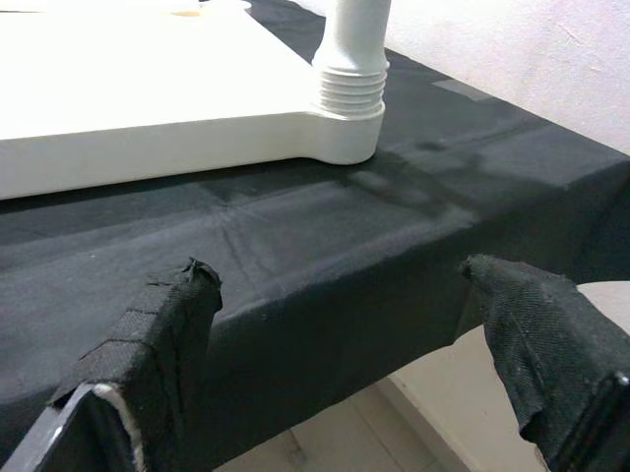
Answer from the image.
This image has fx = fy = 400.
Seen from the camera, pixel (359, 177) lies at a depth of 27 centimeters.
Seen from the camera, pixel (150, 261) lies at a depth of 19 centimeters.
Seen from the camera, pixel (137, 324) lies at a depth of 7 centimeters.
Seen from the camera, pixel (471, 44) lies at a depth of 46 centimeters.
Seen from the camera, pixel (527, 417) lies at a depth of 7 centimeters.
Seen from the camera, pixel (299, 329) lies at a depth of 19 centimeters.
